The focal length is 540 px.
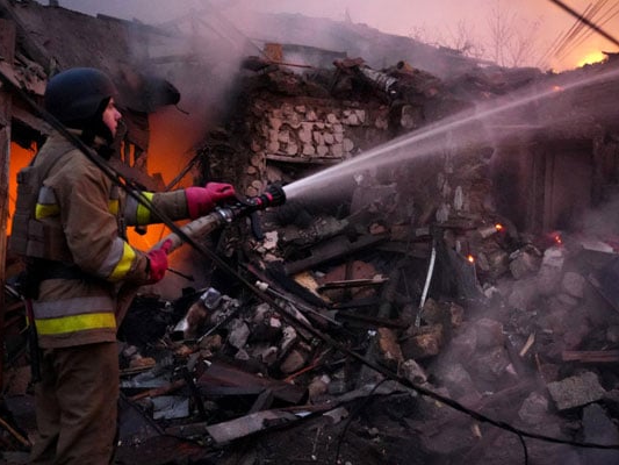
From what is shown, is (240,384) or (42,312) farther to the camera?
(240,384)

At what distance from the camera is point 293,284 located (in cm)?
818

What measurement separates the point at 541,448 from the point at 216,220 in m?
3.54

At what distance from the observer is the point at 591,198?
8.01m

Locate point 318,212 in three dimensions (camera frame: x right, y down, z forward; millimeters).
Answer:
(168, -371, 9894)

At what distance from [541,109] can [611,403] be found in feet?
15.5

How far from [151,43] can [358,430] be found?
7.40 meters

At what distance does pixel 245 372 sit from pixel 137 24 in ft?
21.3

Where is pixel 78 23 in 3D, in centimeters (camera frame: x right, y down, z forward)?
(-358, -323, 833)

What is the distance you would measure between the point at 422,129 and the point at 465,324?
397cm

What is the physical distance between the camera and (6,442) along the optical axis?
4581mm

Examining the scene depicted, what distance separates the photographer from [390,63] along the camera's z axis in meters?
18.7

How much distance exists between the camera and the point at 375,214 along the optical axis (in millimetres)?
8938

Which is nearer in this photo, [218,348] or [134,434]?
[134,434]

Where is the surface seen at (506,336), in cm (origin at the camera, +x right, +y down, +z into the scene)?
(243, 128, 671)

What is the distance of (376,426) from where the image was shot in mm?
5272

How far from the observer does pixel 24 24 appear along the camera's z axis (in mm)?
7224

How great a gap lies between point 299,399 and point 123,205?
9.72 ft

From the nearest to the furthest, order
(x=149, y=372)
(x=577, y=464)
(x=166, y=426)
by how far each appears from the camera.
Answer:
(x=577, y=464) < (x=166, y=426) < (x=149, y=372)

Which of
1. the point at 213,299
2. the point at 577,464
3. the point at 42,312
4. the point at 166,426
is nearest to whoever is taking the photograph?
the point at 42,312

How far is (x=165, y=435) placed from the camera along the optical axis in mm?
4480

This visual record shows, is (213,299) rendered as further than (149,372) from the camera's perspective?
Yes

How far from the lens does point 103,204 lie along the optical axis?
284 centimetres
